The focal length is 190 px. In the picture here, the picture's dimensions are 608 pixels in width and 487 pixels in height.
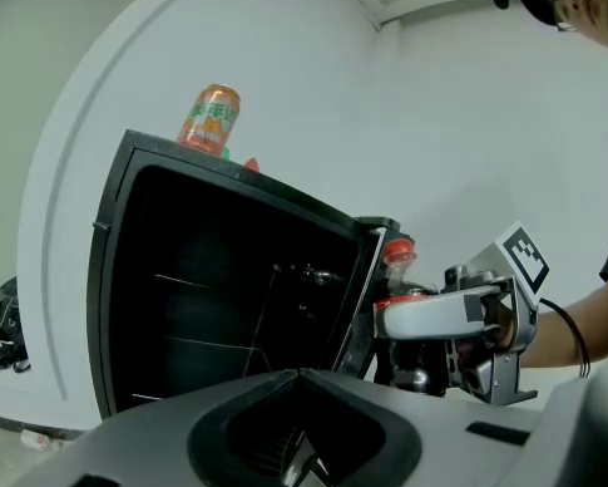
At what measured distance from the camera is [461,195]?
526 millimetres

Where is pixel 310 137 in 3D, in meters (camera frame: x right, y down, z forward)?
(0.025, -0.412, 0.701)

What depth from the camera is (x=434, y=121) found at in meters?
0.643

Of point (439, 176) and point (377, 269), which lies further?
point (439, 176)

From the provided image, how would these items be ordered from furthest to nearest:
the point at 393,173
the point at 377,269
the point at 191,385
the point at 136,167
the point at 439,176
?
the point at 393,173
the point at 439,176
the point at 191,385
the point at 377,269
the point at 136,167

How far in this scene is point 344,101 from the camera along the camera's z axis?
779 mm

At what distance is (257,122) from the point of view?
591 millimetres

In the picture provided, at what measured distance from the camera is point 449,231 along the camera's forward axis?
0.531 m

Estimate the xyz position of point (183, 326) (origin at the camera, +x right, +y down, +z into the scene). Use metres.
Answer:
(-0.341, 0.226, 0.444)

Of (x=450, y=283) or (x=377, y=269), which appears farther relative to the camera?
(x=377, y=269)

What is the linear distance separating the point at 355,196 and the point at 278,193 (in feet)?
2.123

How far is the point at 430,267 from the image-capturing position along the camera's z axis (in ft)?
1.785

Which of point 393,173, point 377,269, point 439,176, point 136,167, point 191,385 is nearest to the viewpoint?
point 136,167

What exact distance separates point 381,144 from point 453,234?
0.515 meters

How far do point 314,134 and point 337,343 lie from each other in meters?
0.728

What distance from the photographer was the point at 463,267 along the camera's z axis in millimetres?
168

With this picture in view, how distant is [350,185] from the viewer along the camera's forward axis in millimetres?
802

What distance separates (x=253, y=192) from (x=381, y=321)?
0.644ft

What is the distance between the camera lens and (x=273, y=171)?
0.639 meters

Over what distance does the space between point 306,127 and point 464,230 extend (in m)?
0.658

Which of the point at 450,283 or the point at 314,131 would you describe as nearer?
the point at 450,283

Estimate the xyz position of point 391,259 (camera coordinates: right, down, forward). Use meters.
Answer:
(0.089, 0.014, 0.182)

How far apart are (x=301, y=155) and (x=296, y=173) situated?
3.03 inches
